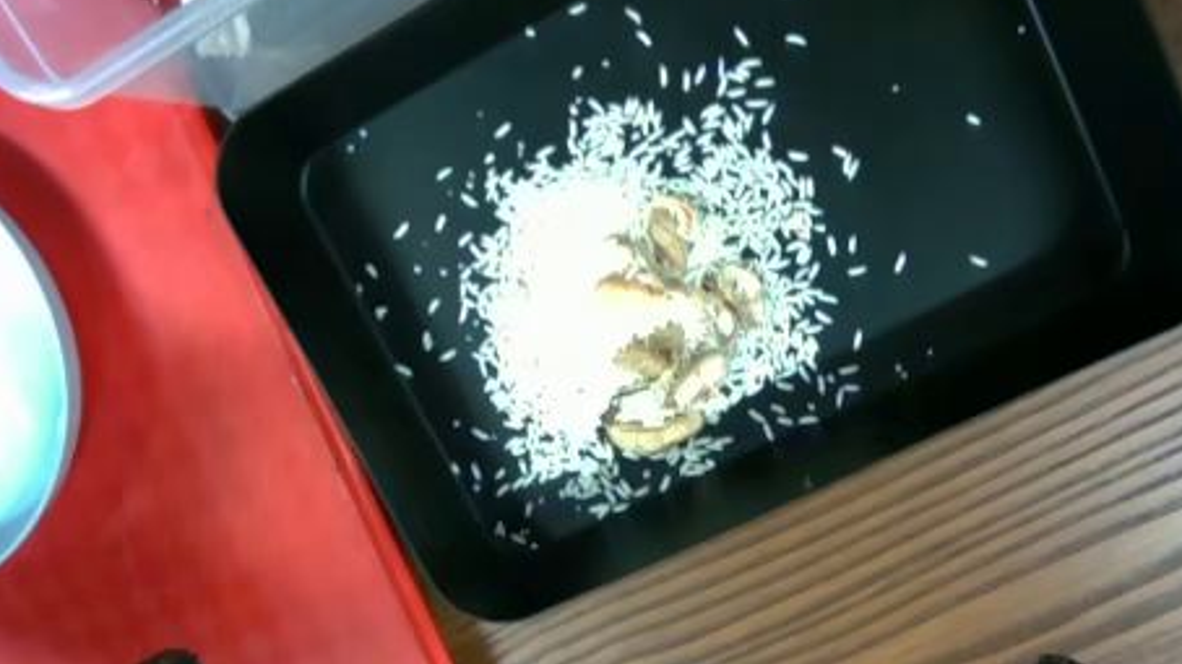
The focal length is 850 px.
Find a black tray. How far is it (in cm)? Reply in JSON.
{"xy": [1040, 175], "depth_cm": 27.6}
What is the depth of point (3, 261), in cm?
31.1
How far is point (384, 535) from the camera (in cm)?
31.8
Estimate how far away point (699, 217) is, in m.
0.287
